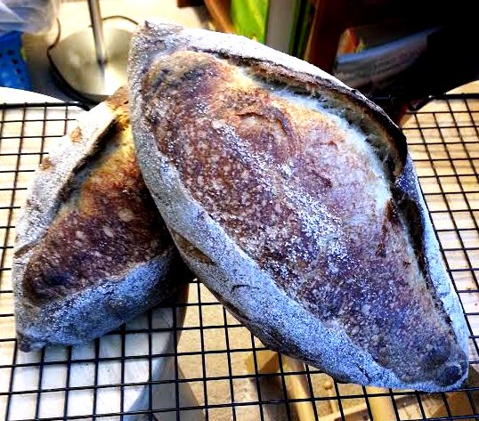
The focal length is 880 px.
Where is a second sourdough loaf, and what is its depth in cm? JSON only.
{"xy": [295, 206], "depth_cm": 46.9}
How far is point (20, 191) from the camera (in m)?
0.631
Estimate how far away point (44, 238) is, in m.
0.521
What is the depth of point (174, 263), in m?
0.528
